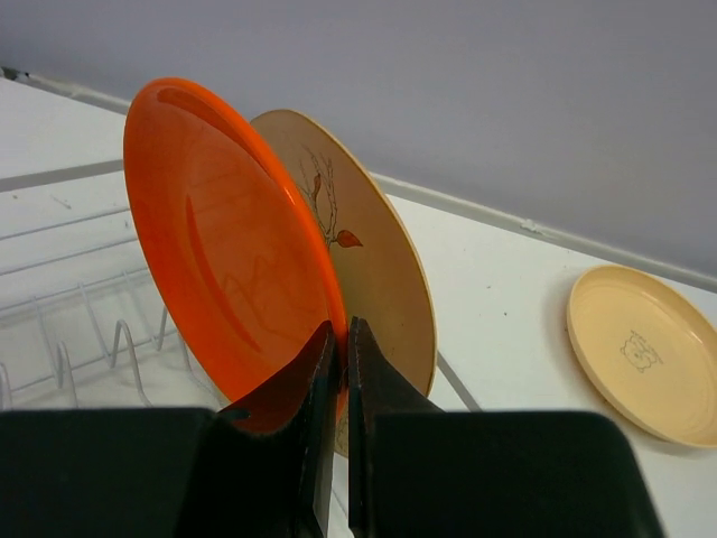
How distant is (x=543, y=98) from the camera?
0.43m

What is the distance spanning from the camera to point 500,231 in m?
0.52

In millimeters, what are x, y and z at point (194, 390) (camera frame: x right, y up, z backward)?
(-119, -85, -316)

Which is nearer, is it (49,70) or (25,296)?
(25,296)

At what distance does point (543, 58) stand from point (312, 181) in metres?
0.30

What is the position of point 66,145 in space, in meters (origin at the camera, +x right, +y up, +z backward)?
(-0.280, 0.121, -0.416)

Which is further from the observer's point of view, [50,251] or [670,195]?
[670,195]

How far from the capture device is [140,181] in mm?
193

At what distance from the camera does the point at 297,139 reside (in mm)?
222

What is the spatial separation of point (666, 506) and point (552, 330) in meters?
0.17

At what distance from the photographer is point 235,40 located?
42.4 cm

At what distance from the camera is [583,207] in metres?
0.53

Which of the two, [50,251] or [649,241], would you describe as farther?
[649,241]

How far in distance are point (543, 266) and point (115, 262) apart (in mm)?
435

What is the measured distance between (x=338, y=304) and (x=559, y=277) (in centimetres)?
44.3

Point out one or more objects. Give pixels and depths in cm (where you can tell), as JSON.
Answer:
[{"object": "tan plate", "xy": [644, 353], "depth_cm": 46.1}, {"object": "wire dish rack", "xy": [78, 336]}, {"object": "table", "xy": [504, 280], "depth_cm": 47.3}, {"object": "red-orange plate", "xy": [224, 247], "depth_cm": 18.8}]

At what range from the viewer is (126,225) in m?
0.38

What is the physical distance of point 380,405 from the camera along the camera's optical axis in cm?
7.8
